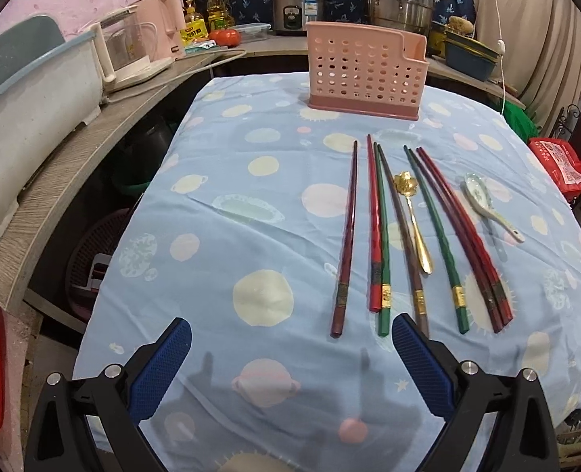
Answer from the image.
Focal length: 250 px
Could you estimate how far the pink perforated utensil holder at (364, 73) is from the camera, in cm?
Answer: about 29.4 cm
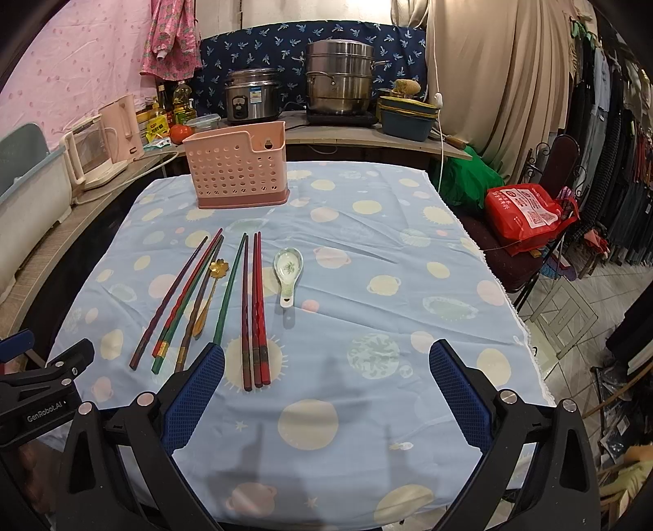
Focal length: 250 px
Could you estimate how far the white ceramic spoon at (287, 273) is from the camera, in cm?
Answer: about 31.3 cm
